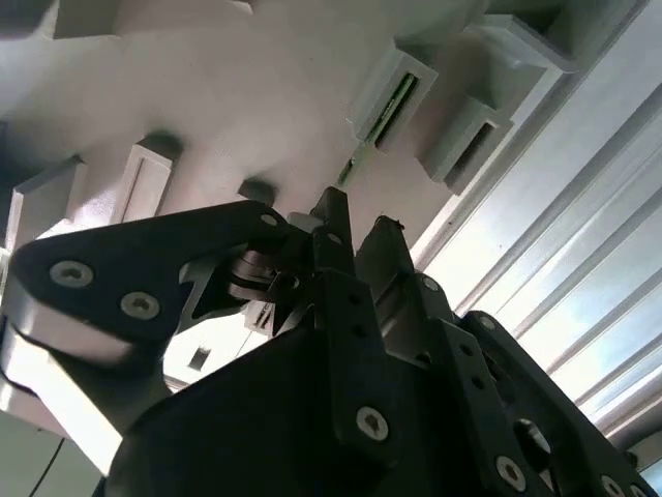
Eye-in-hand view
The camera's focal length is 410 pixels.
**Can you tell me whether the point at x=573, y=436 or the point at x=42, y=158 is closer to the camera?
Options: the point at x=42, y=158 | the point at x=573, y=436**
the point at x=573, y=436

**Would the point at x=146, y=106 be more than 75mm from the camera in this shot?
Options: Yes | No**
Yes

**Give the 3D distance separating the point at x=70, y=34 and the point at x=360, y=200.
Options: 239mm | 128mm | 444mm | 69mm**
128mm

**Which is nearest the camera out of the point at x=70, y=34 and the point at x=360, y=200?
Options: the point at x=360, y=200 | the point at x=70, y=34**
the point at x=70, y=34

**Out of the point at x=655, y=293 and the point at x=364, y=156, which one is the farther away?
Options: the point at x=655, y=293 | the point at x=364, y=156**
the point at x=655, y=293

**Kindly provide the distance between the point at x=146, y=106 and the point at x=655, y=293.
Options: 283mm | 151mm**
283mm

